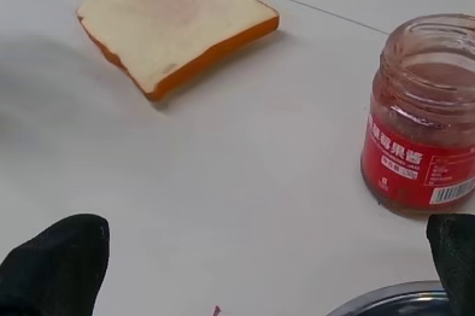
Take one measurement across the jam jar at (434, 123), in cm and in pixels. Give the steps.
Physical span ≈ 9.2 cm
Edges: (410, 212), (465, 16)
Apparent span = √((465 − 410)² + (212 − 16)²) = 204 px
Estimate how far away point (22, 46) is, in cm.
38.7
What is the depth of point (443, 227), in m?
0.097
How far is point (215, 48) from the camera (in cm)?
33.0
